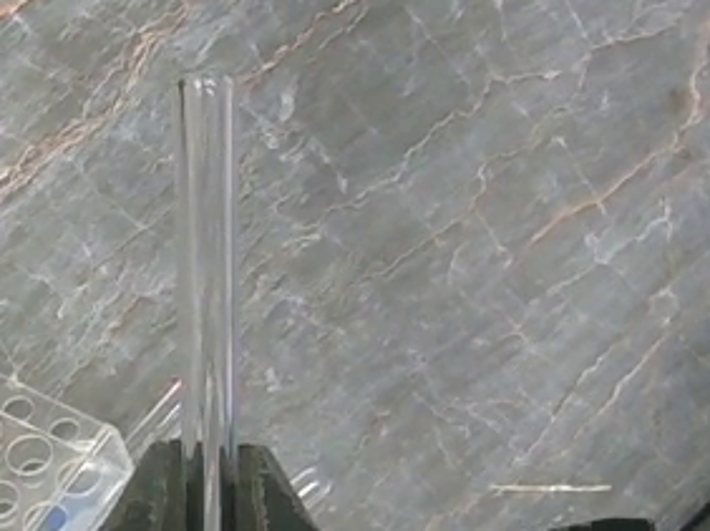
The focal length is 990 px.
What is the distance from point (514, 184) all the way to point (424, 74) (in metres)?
0.060

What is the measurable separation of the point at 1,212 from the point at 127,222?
0.131ft

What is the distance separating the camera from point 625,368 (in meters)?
0.439

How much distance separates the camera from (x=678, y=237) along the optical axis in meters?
0.418

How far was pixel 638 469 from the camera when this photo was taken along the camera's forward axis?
0.474 m

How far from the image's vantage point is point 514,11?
1.119 feet

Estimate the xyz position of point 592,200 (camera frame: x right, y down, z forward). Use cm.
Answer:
(8.9, -2.4, 39.0)

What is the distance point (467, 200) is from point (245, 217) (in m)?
0.085

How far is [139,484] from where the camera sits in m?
0.121

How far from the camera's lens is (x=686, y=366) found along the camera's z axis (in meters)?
0.455

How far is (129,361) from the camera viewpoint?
33.1cm

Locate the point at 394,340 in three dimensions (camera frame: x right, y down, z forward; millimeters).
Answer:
(14, 29, 378)

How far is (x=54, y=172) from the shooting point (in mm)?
293

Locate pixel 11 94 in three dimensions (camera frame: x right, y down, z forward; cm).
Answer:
(-9.9, -5.0, 27.8)

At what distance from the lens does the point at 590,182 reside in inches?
15.20

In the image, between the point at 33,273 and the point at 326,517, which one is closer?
the point at 33,273

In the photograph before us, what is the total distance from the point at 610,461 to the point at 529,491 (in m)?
0.042

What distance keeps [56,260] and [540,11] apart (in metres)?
0.180

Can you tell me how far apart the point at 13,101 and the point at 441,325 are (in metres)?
0.183
